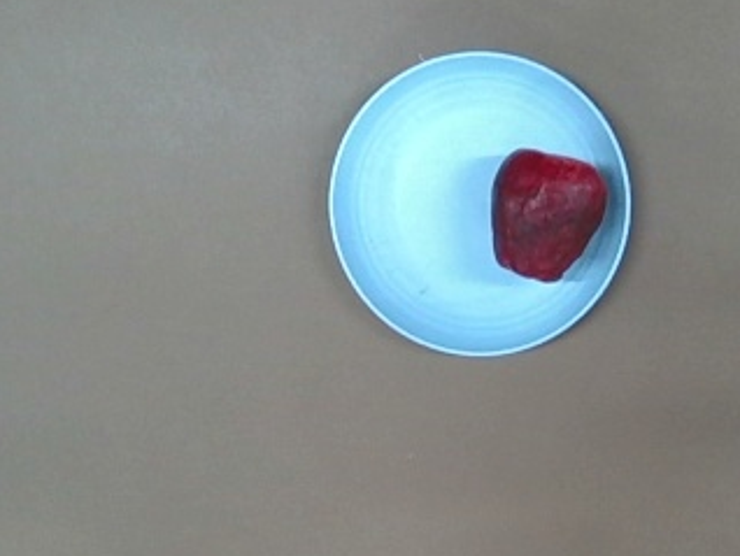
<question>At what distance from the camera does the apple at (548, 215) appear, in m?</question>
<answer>0.568 meters.</answer>
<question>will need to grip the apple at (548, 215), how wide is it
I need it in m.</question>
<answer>Close to 0.068 meters.</answer>
